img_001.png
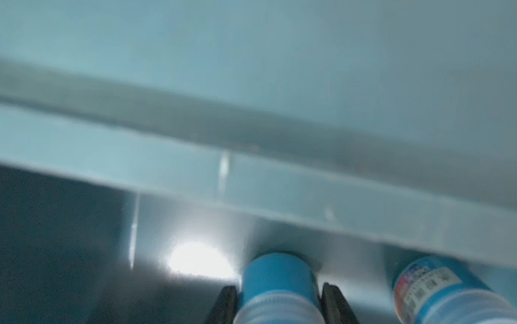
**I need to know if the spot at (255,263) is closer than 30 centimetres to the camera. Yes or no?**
Yes

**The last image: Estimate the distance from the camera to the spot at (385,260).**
The camera is 10.6 centimetres from the spot at (385,260).

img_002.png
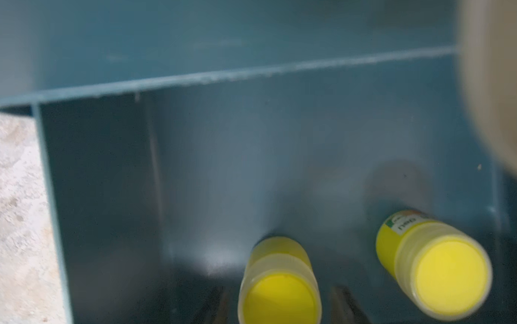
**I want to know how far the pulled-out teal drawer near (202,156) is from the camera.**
The pulled-out teal drawer near (202,156) sits about 15.6 centimetres away.

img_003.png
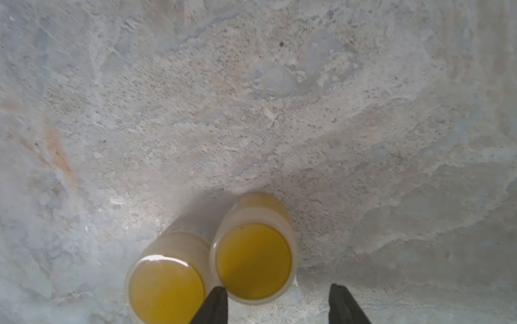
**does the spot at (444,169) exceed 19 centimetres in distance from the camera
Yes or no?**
No

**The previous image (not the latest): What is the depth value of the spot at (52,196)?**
It's about 9.0 centimetres away.

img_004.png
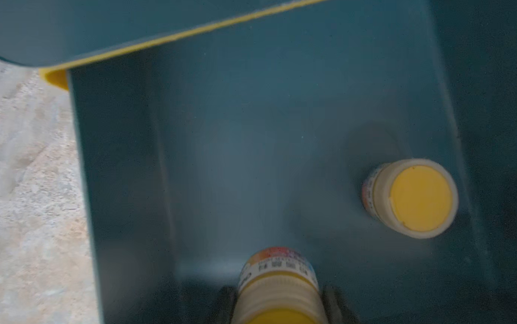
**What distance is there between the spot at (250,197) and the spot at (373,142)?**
Close to 8.2 centimetres.

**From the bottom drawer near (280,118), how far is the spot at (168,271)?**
Close to 10.5 centimetres.

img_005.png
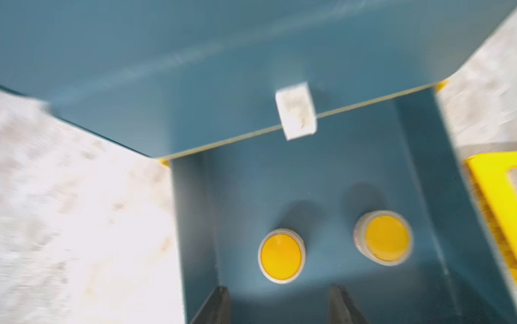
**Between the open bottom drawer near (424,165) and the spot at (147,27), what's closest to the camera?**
The spot at (147,27) sits closer.

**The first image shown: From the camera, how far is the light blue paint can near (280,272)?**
The light blue paint can near (280,272) sits about 9.4 centimetres away.

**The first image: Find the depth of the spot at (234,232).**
10.8 centimetres from the camera.

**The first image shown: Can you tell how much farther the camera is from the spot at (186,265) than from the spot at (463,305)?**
The spot at (186,265) is 3.4 centimetres farther back.

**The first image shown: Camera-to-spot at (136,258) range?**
11.2 centimetres, roughly.

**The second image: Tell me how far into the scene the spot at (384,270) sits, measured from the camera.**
Its depth is about 15.8 centimetres.

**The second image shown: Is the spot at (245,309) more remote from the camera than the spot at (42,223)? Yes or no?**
No

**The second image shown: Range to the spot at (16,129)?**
It's roughly 22.8 centimetres from the lens.

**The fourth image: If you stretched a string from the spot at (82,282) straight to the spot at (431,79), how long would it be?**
approx 24.4 centimetres

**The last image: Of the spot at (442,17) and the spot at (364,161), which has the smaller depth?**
Should be the spot at (442,17).

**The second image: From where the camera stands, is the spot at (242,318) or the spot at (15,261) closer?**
The spot at (242,318), I think.

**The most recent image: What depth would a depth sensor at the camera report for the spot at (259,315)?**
It's roughly 20.8 centimetres from the lens.

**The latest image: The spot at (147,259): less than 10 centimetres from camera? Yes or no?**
No

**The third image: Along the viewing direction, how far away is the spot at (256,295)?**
Around 10.2 centimetres.

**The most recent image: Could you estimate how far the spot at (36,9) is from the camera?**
6.1 centimetres.

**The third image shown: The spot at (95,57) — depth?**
Maybe 12.1 centimetres.

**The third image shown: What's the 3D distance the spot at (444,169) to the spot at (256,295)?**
About 10.6 centimetres.

